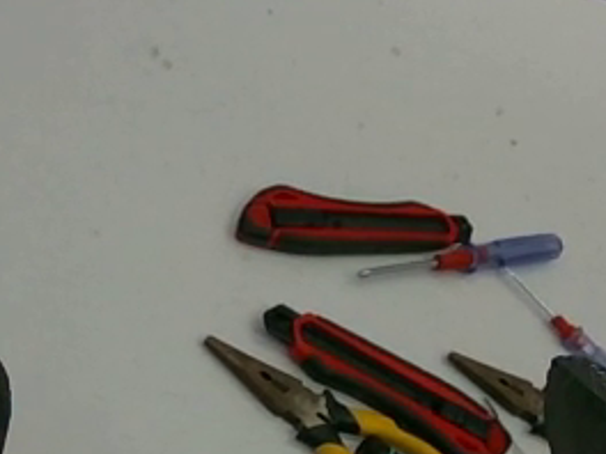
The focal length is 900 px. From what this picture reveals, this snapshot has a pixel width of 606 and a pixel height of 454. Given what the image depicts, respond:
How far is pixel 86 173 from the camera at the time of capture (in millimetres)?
494

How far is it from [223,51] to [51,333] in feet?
0.75

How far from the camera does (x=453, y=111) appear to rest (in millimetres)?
644

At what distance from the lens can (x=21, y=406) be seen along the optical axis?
416 mm

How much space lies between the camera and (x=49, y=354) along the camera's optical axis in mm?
434

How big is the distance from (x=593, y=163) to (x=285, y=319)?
0.32 meters

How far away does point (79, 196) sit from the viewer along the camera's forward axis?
1.595ft

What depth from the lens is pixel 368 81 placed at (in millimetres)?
623

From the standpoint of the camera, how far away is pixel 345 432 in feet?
1.55

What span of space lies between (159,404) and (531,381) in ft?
0.78

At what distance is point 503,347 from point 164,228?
0.727ft

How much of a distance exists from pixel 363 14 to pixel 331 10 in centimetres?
2.6

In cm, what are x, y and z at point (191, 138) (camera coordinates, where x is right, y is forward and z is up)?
(-6.6, 53.6, 5.2)

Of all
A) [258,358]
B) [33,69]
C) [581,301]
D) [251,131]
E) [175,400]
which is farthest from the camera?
[581,301]

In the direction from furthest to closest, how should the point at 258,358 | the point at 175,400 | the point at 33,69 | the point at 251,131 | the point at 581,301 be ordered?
the point at 581,301 → the point at 251,131 → the point at 33,69 → the point at 258,358 → the point at 175,400

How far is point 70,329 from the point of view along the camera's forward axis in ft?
1.46

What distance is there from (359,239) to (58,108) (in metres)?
0.19

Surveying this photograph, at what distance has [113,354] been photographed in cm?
44.8

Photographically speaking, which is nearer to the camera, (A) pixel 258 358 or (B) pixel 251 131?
(A) pixel 258 358

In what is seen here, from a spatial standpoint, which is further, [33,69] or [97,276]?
[33,69]

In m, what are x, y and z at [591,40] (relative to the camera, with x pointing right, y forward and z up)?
(0.242, 0.759, 0.157)

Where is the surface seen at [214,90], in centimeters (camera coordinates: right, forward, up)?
(-5.5, 56.2, 8.4)
